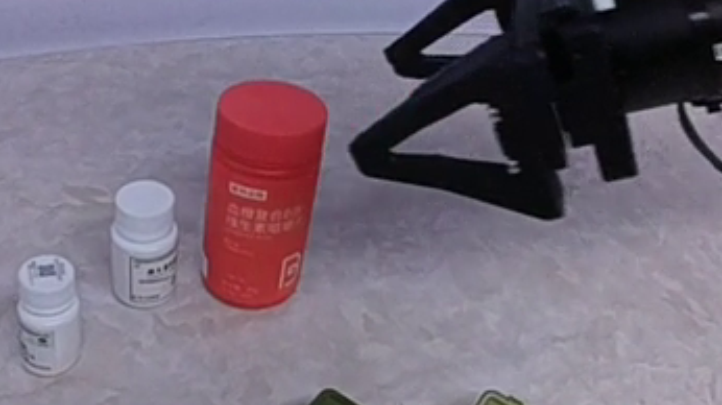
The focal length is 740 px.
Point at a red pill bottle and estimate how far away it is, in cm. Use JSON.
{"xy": [268, 140], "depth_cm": 31.1}
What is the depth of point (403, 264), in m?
0.433
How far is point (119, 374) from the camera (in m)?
0.328
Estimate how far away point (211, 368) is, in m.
0.344
